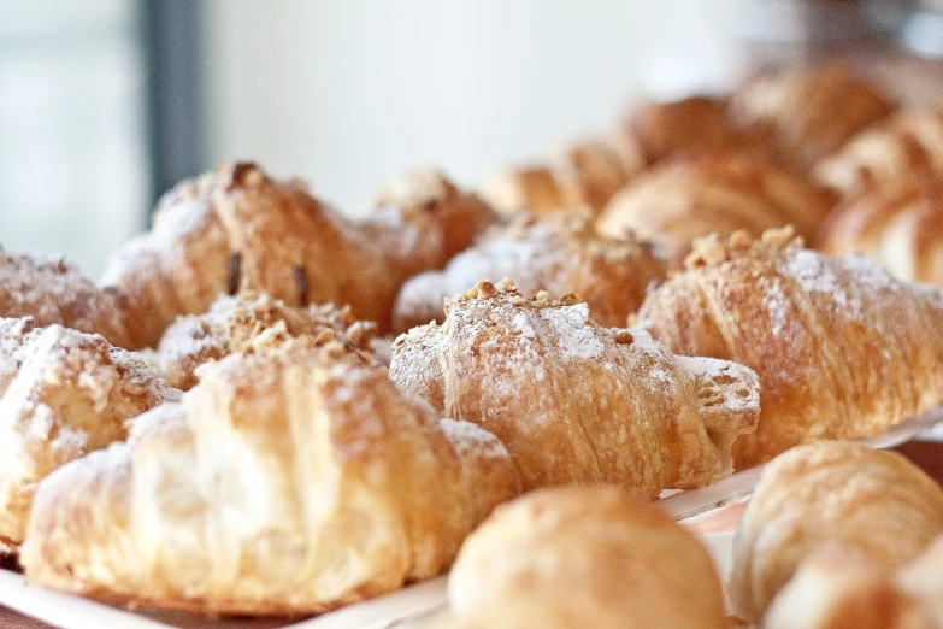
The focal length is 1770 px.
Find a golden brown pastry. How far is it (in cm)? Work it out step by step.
Pixel: (270, 491)
Edge pixels: (28, 534), (505, 451)
Apparent size = √((505 - 28)² + (534 - 451)²) = 484 px
Real size ≈ 13.0 cm
Distance from the camera = focal length · real size / apparent size = 1770 · 13.0 / 484 = 47.5 cm
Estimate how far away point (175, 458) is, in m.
0.475
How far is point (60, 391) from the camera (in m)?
0.520
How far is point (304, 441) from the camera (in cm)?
47.2
